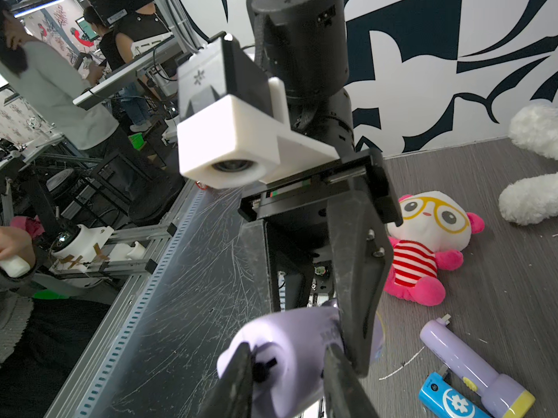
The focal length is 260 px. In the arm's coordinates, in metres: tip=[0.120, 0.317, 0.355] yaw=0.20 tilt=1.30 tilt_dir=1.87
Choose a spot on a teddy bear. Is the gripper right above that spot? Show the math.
Teddy bear: pixel (434, 234)
Where the gripper would land: (299, 358)
Offset right in the image ≈ 0.135 m
Offset up in the image ≈ 0.238 m
Image right, in the arm's axes = (cos(yaw), sin(yaw)) = (cos(0.20), sin(0.20)) = (0.980, 0.199)
Image up, in the arm's axes = (-sin(yaw), cos(yaw)) = (-0.199, 0.980)
Move = offset right · image right + offset up · image up = 0.135 · (0.980, 0.199) + 0.238 · (-0.199, 0.980) = (0.085, 0.260) m
Target = tip + move = (0.120, 0.317) + (0.085, 0.260) = (0.205, 0.577) m
Length of the move = √(0.085² + 0.260²) = 0.274 m
Lined up (within 0.02 m)? 0.274 ≥ 0.02, so no
